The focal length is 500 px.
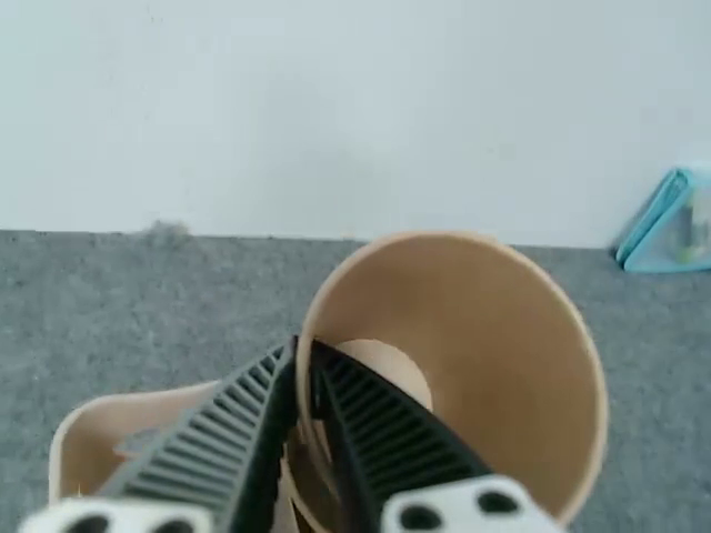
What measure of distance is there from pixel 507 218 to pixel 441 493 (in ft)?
1.538

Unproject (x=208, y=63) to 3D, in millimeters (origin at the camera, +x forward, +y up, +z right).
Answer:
(340, 138, -98)

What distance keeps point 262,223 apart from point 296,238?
0.113ft

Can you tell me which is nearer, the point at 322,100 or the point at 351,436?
the point at 351,436

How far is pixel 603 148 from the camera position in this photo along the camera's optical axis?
1.512 ft

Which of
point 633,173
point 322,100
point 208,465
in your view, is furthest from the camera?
point 633,173

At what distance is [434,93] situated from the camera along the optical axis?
39.3cm

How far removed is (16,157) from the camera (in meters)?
0.366

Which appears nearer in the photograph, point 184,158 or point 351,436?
point 351,436

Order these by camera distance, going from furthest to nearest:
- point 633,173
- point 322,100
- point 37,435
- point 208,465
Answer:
point 633,173 > point 322,100 > point 37,435 > point 208,465

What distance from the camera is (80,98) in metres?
0.339

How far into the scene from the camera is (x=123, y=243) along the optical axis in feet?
1.314

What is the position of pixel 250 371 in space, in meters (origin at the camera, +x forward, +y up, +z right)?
(0.110, -0.023, -0.023)

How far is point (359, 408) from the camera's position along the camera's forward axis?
3.90 inches

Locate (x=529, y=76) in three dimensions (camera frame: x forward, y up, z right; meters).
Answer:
(0.394, 0.151, 0.137)

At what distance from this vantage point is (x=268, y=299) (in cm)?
40.2

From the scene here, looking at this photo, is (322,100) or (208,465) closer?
(208,465)

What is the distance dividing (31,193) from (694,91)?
1.803 ft

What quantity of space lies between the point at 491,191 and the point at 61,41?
0.363m

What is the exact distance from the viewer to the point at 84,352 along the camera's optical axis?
340 millimetres

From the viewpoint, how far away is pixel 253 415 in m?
0.097

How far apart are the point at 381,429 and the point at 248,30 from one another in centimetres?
30.8

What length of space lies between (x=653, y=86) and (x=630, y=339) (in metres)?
0.225
